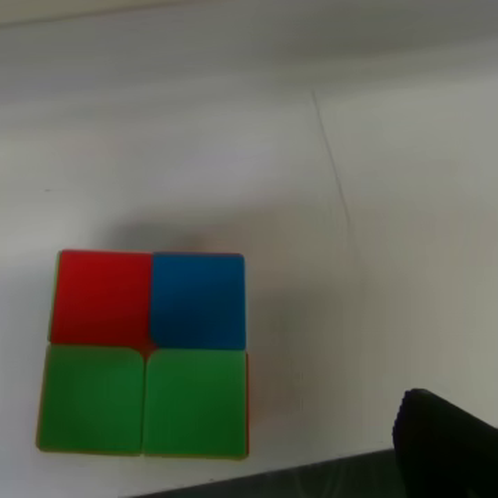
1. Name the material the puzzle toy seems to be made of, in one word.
Plastic
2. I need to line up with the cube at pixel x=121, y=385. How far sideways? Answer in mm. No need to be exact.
left by 16
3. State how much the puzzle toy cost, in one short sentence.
The photo can't show what it cost.
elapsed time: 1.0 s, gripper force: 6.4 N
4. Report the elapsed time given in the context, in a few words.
1.0 s
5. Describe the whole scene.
A small 2x2 puzzle cube sits on a pale, smooth surface, with one red, one blue and two green squares facing the camera. A thin dark line runs across the surface, and a dark shape, probably part of the gripper, shows at the lower right.
